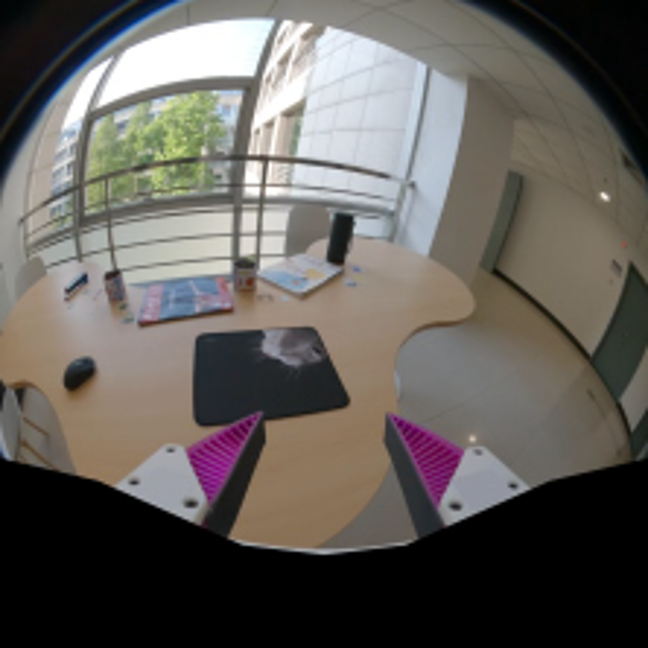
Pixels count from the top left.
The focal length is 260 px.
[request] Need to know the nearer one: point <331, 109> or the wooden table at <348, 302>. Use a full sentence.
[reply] Between point <331, 109> and the wooden table at <348, 302>, the one that comes first in depth is the wooden table at <348, 302>.
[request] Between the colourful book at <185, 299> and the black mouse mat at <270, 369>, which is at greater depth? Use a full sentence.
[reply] Of the colourful book at <185, 299> and the black mouse mat at <270, 369>, the camera is farther from the colourful book.
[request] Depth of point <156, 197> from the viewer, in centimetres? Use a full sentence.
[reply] In this image, the depth of point <156, 197> is roughly 146 centimetres.
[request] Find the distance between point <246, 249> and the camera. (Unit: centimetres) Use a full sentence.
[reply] Looking through the camera, point <246, 249> is about 203 centimetres away.
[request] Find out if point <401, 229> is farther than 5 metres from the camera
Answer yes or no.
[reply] no
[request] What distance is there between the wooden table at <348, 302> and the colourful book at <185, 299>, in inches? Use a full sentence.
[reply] In the real scene, the wooden table at <348, 302> and the colourful book at <185, 299> are separated by 19 inches, point to point.
